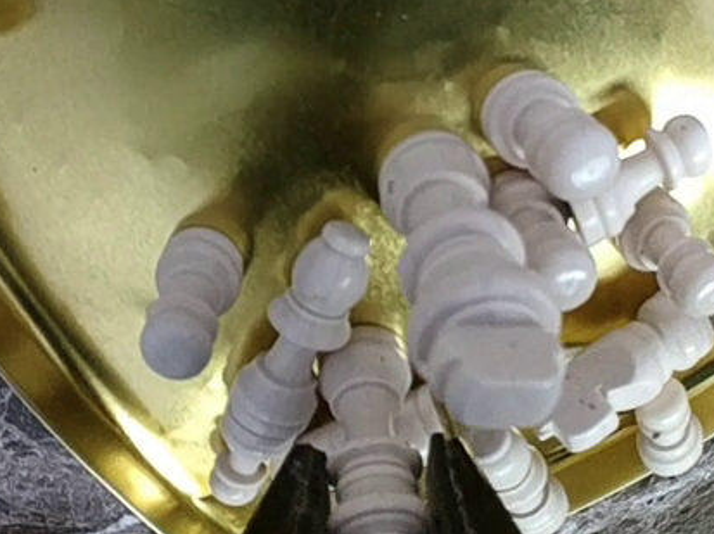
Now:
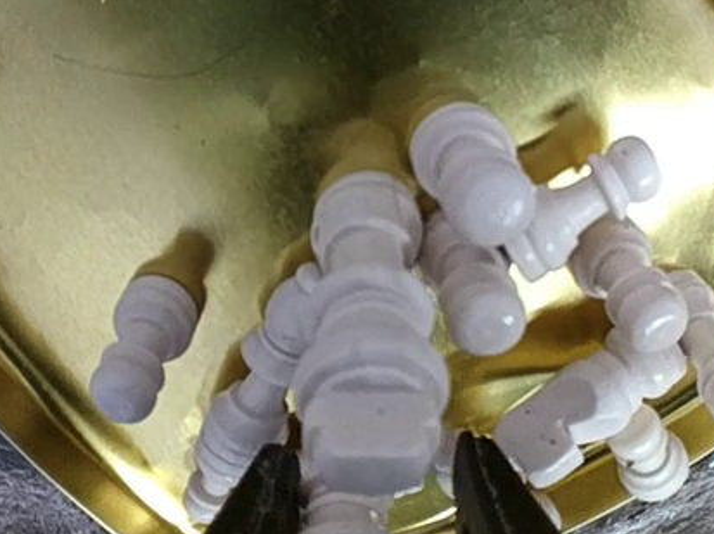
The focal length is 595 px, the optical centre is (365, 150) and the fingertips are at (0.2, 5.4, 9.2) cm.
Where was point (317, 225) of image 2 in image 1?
[389, 179]
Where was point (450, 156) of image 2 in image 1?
[530, 117]
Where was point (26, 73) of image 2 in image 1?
[87, 6]
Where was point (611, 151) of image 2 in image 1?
[668, 127]
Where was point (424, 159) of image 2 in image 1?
[501, 120]
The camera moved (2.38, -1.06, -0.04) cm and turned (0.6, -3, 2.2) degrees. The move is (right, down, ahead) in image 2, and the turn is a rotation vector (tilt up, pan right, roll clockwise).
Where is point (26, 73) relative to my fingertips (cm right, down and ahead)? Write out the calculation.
In image 1: (87, 6)
Lens distortion: too large to triangulate
Depth ≈ 9.2 cm
Right of the camera ≈ -6.0 cm
Down from the camera ≈ -1.4 cm
Offset = (right, down, depth) - fingertips = (-6.0, -1.4, 9.2) - (0.2, 5.4, 9.2) = (-6.2, -6.8, 0.0) cm
Would the fingertips close on that exact spot? no
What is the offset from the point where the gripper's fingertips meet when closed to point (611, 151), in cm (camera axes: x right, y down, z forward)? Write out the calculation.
In image 1: (668, 127)
Lens distortion: too large to triangulate
Depth ≈ 8.9 cm
Right of the camera ≈ 3.9 cm
Down from the camera ≈ 0.0 cm
Offset = (right, down, depth) - fingertips = (3.9, 0.0, 8.9) - (0.2, 5.4, 9.2) = (3.7, -5.4, -0.3) cm
Would the fingertips close on that exact spot? no
